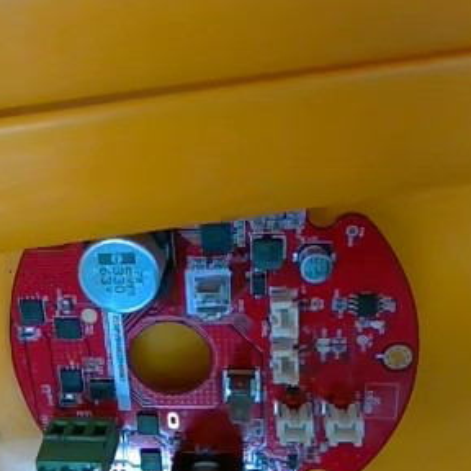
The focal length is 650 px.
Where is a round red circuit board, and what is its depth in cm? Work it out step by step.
Position in the image: (326, 363)
Edge pixels: (33, 415), (417, 359)
Apparent size = √((417 − 33)² + (415 − 359)²) = 388 px
Physical size ≈ 9.0 cm
Depth = focal length × physical size / apparent size = 650 × 9.0 / 388 = 15.1 cm
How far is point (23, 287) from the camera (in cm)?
14.3
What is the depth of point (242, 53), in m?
0.068
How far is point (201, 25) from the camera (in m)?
0.067
